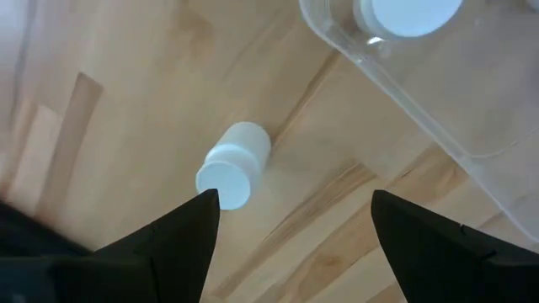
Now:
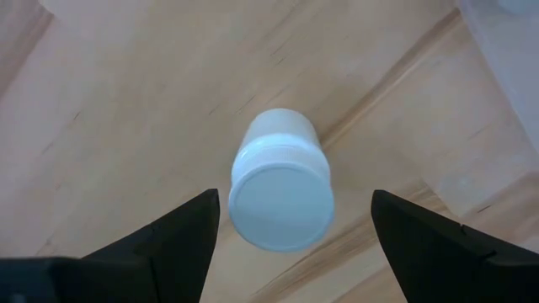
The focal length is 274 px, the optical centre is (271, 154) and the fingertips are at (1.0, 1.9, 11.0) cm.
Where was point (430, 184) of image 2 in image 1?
[361, 160]
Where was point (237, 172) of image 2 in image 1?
[205, 163]
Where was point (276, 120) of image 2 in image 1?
[234, 132]
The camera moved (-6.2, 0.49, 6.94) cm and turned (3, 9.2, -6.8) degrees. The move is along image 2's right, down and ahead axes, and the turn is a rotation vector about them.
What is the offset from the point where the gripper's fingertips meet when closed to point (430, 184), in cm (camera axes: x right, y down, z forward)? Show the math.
Match in image 1: (361, 160)
Lens distortion: small
With the camera's turn undone = (361, 160) rotated by (-3, -9.2, 6.8) degrees = (313, 182)
Shift in x = 313 - 430 = -117 px
Pixels from centre = 313 - 271 = 42 px
Depth = (focal length * move right - pixels from centre * move ahead) / shift = (274 * (-6.2) - 42 * 6.94) / (-117) = (-1698.8 - 291.48) / (-117) = -1990.28 / (-117) = 17.0 cm
Right of the camera = (x - centre x) * depth / focal length = (430 - 271) * 17.0 / 274 = 9.9 cm
Down from the camera = (y - centre y) * depth / focal length = (184 - 154) * 17.0 / 274 = 1.9 cm
From the fingertips = (right, down, depth) - fingertips = (9.9, 1.9, 17.0) - (1.0, 1.9, 11.0) = (8.9, 0.0, 6.0) cm
Is that point where the fingertips would close? no
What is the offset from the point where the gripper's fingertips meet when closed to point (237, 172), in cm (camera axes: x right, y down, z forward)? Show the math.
Match in image 1: (205, 163)
Lens distortion: small
With the camera's turn undone = (205, 163) rotated by (-3, -9.2, 6.8) degrees = (154, 167)
Shift in x = 154 - 237 = -83 px
Pixels from centre = 154 - 271 = -117 px
Depth = (focal length * move right - pixels from centre * move ahead) / shift = (274 * (-6.2) - (-117) * 6.94) / (-83) = (-1698.8 - (-811.98)) / (-83) = -886.82 / (-83) = 10.7 cm
Right of the camera = (x - centre x) * depth / focal length = (237 - 271) * 10.7 / 274 = -1.3 cm
Down from the camera = (y - centre y) * depth / focal length = (172 - 154) * 10.7 / 274 = 0.7 cm
From the fingertips = (right, down, depth) - fingertips = (-1.3, 0.7, 10.7) - (1.0, 1.9, 11.0) = (-2.3, -1.2, -0.3) cm
Is that point where the fingertips would close? maybe
